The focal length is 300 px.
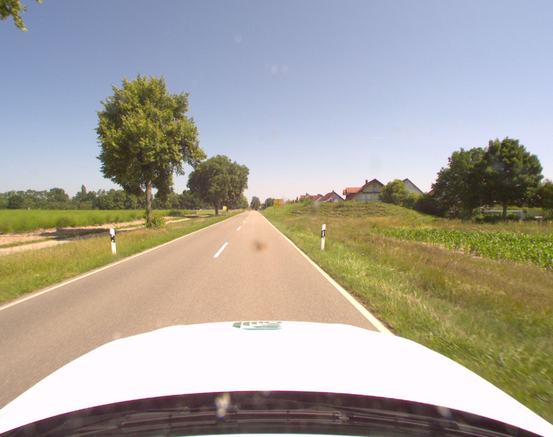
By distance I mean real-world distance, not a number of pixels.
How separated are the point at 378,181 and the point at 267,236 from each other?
61.0 metres

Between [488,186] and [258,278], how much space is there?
4353cm

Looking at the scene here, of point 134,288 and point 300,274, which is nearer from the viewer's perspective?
point 134,288

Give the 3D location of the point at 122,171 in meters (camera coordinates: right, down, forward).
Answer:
(-10.13, -3.03, 18.93)

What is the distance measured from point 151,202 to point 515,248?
2028 cm

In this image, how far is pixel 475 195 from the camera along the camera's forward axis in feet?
138

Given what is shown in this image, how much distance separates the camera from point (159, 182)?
2257 centimetres

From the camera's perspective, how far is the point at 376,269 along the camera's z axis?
7.40m

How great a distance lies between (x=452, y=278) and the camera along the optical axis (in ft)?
20.7

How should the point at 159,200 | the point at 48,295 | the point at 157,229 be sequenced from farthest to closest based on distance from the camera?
the point at 159,200 → the point at 157,229 → the point at 48,295

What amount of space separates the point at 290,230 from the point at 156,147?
30.6 ft

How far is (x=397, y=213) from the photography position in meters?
46.9

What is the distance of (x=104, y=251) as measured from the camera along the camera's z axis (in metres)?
9.92

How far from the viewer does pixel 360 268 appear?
23.7 feet

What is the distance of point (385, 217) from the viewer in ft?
127

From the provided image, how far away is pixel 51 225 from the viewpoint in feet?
77.1

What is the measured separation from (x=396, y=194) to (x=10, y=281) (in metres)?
55.9

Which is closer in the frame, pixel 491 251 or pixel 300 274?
pixel 300 274

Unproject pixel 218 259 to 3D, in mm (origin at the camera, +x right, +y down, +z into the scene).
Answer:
(-1760, 1188, 8972)

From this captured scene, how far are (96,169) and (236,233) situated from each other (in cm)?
898

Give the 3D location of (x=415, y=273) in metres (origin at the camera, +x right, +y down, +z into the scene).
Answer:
(2.97, 1.17, 6.91)

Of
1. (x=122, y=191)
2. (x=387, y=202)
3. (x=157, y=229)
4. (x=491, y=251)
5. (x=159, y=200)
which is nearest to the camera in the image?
(x=491, y=251)

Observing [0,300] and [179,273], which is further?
[179,273]
